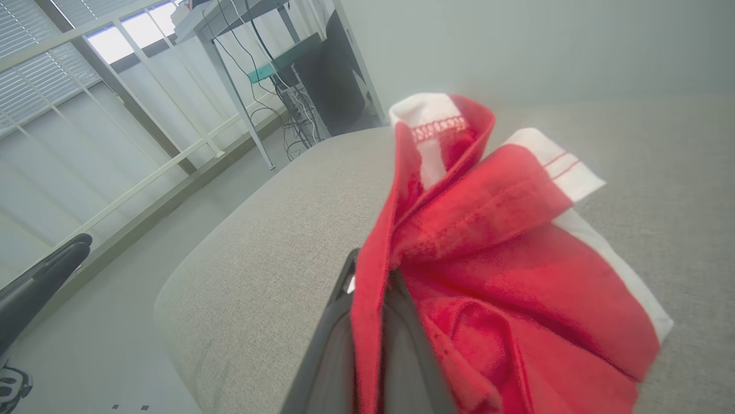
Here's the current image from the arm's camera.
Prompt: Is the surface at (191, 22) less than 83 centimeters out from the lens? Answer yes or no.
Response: No

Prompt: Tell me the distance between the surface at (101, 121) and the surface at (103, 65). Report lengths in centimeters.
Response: Around 36.6 centimeters

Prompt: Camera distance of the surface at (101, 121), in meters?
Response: Around 1.776 meters

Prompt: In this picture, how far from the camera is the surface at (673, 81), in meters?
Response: Around 0.472 meters

